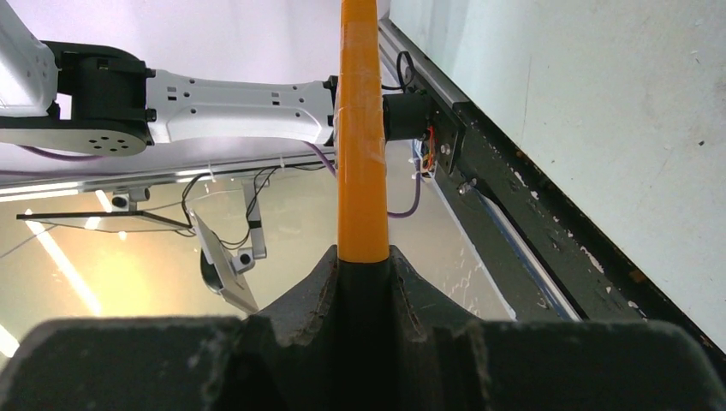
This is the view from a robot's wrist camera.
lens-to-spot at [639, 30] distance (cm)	20.6
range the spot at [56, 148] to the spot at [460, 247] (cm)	44.8
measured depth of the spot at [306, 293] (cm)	9.2
